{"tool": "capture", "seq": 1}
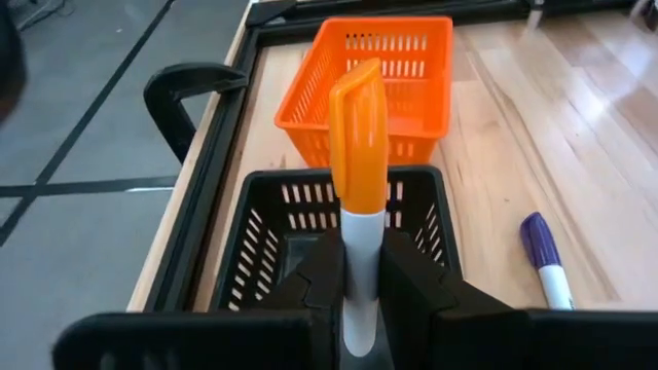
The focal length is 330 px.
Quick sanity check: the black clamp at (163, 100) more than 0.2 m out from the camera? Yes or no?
yes

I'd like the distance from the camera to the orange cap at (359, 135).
0.08 m

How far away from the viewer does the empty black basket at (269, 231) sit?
0.21 m

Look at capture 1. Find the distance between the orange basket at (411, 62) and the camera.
0.31 m

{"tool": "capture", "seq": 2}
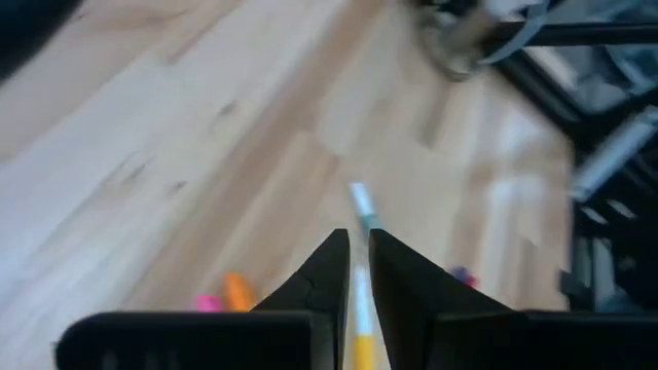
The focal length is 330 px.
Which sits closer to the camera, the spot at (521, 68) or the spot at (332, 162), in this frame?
the spot at (332, 162)

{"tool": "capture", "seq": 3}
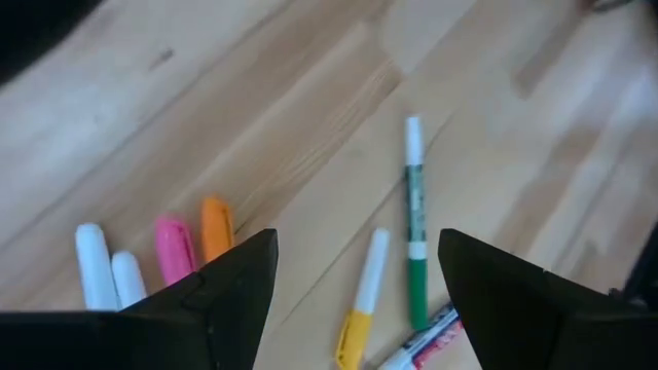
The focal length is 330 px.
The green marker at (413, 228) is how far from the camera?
0.21 m

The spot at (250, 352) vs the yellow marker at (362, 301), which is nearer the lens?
the spot at (250, 352)

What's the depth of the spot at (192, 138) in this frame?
0.16 m

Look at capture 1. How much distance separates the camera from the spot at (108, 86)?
2.11 m

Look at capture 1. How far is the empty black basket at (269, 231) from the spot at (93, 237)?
1.48 m

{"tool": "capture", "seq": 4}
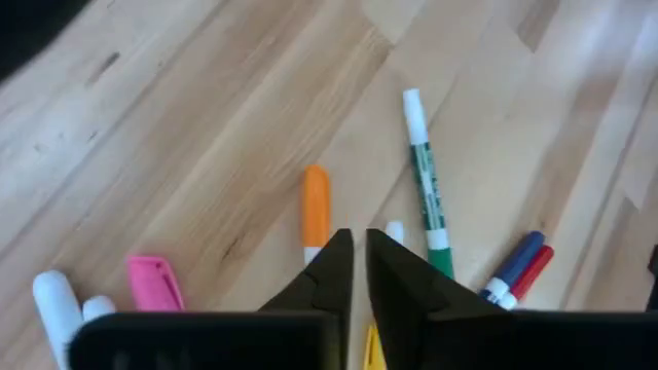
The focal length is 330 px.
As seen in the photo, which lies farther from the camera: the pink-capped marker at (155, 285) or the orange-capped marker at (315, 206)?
the orange-capped marker

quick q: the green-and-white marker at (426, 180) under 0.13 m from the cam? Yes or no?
no

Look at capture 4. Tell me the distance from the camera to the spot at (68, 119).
0.13 m

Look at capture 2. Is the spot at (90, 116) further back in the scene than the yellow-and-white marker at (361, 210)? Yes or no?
no

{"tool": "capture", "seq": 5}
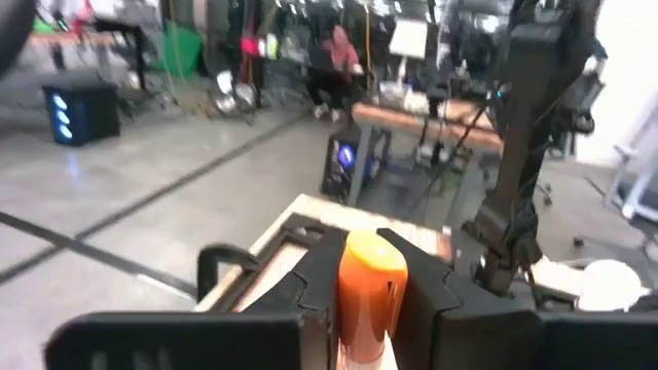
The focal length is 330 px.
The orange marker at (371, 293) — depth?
0.07 m

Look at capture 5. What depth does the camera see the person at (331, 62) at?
4.18 m

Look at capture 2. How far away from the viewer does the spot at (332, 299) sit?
0.06 m

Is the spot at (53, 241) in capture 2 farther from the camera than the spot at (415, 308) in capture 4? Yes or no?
yes

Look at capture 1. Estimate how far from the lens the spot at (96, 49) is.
2.48 m

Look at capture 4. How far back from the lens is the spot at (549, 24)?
0.24 m

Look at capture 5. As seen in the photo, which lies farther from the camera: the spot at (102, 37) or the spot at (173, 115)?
the spot at (173, 115)

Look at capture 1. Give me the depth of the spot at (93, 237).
1.35 m

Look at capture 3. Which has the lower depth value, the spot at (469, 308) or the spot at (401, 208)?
the spot at (469, 308)

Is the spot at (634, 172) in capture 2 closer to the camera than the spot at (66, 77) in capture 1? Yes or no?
yes

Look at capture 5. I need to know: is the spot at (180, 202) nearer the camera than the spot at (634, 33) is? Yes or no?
yes

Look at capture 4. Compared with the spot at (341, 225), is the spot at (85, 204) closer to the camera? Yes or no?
yes

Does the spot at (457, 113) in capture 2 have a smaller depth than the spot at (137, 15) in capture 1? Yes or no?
yes

